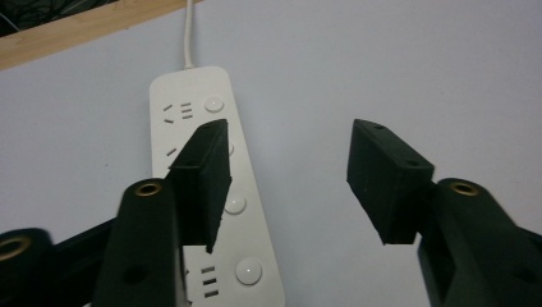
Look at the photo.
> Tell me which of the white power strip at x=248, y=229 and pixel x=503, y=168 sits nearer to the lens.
I'd say the white power strip at x=248, y=229.
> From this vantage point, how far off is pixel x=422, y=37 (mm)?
That's 316 mm.
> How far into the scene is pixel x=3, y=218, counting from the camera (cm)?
Approximately 20.7 cm.
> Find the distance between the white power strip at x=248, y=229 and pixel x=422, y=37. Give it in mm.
Straight line: 298 mm.
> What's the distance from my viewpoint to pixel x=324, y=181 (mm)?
I'd estimate 223 mm.
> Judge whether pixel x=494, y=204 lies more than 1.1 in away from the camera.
yes
